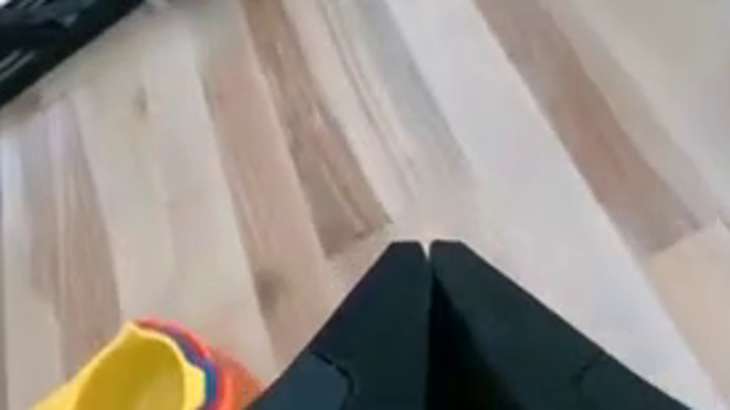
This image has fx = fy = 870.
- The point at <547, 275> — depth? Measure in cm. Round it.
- 39cm
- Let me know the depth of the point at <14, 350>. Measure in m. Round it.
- 0.54m
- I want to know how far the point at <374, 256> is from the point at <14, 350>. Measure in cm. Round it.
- 25cm
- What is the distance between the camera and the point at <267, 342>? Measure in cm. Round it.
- 44cm
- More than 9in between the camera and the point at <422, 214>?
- yes
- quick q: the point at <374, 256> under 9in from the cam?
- no
